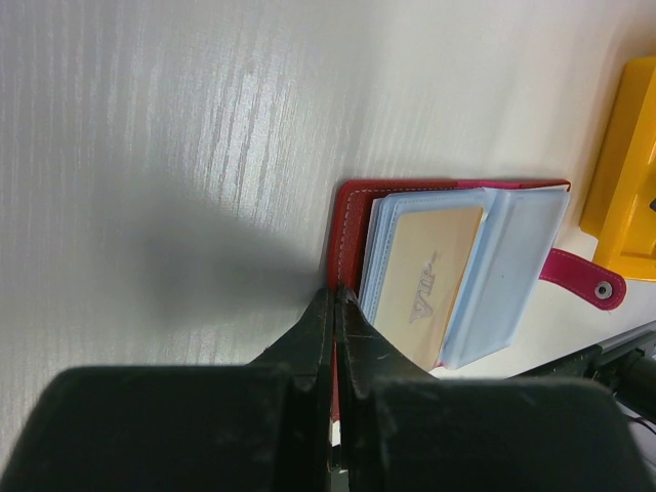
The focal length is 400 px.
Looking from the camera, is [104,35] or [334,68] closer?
[104,35]

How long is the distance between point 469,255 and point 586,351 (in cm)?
30.0

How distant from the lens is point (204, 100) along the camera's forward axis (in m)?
0.10

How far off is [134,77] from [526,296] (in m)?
0.22

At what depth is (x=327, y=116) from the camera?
0.12 m

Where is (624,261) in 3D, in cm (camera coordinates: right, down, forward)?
(15.9, 0.8, 21.6)

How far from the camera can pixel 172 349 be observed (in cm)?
12.0

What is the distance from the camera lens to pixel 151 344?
11.5 centimetres

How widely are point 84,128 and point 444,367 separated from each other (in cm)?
18.8

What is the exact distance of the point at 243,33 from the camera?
95 mm

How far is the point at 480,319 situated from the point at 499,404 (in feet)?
0.60

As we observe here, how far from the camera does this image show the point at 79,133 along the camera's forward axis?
0.279ft

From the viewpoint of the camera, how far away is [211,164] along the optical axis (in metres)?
0.10

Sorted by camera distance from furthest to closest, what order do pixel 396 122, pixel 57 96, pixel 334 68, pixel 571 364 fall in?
pixel 571 364 > pixel 396 122 > pixel 334 68 > pixel 57 96

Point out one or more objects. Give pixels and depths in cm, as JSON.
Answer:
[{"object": "holder", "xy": [451, 267], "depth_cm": 17.1}]

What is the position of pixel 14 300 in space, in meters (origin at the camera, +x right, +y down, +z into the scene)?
(-0.073, 0.012, 0.091)

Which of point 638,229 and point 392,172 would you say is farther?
point 638,229

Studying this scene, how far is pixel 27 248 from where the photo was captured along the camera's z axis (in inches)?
3.46
